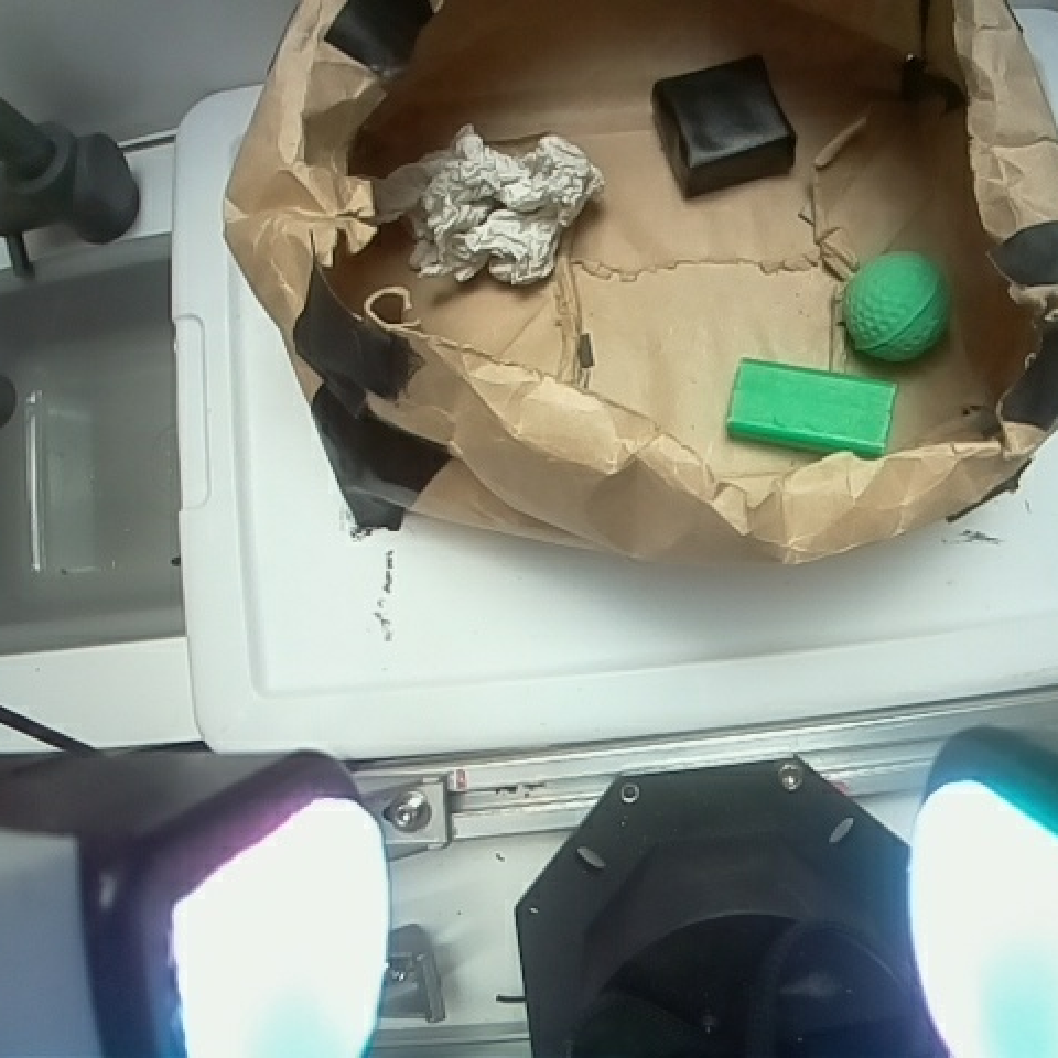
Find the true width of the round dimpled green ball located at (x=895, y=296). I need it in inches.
About 1.5 in
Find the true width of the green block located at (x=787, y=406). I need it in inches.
About 1.2 in
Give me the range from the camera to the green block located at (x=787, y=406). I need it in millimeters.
About 285 mm
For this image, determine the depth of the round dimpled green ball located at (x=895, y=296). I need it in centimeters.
About 27.1 cm
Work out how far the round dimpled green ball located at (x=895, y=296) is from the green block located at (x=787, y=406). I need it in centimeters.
About 5.7 cm
